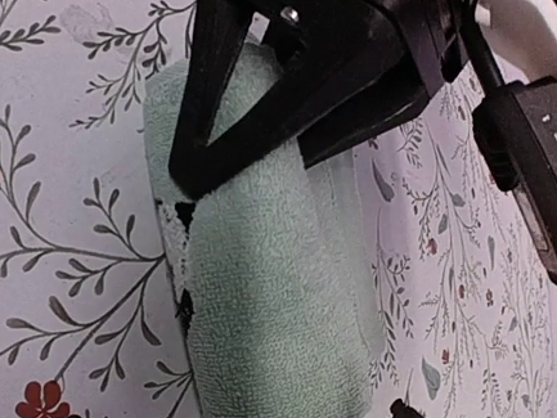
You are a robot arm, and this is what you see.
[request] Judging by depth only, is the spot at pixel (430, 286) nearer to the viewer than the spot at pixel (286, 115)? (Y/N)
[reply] N
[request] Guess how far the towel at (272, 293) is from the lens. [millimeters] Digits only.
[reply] 123
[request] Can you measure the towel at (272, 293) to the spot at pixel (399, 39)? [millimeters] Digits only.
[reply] 77
